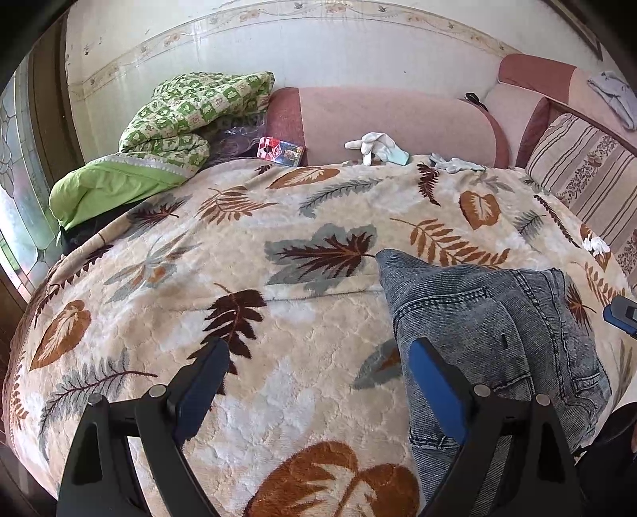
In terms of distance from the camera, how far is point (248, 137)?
1.878ft

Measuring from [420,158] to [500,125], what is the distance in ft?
1.639

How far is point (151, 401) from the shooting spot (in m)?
0.060

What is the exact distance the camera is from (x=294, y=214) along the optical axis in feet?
1.235

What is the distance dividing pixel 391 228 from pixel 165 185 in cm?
46.9

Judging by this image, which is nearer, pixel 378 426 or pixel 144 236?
pixel 378 426

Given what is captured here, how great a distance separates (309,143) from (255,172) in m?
0.164

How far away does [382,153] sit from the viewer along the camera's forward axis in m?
0.559

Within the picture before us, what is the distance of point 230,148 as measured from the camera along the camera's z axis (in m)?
0.566

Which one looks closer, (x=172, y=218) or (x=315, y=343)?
(x=315, y=343)

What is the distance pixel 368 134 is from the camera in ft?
1.761

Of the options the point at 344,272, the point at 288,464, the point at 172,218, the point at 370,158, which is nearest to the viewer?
the point at 288,464

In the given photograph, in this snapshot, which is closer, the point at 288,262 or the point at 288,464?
the point at 288,464

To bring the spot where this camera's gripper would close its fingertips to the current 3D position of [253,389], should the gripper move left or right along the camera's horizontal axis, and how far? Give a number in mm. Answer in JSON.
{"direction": "left", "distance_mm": 51}

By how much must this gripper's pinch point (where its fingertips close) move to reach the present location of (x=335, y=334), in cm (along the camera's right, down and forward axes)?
(1.6, 1.9, 8.4)

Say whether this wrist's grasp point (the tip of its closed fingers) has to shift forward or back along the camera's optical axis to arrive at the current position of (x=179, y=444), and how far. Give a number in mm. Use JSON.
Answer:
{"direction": "back", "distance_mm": 79}

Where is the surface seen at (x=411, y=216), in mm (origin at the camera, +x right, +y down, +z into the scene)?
(149, -92, 363)

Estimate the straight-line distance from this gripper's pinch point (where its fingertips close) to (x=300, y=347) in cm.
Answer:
8.1

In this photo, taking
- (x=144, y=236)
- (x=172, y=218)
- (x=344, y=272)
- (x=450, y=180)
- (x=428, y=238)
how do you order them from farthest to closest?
(x=450, y=180) → (x=172, y=218) → (x=144, y=236) → (x=428, y=238) → (x=344, y=272)

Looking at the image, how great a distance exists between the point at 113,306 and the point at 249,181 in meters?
0.352

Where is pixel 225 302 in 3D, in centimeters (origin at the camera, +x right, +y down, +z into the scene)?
(-9.6, 3.0, 24.2)

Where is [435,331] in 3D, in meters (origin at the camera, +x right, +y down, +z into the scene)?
(0.083, 0.041, 0.154)

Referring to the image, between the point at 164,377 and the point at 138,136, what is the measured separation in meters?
0.524

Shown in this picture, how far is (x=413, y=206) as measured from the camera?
0.385m

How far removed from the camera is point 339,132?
0.548m

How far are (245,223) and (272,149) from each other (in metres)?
0.310

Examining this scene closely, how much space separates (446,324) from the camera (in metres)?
0.158
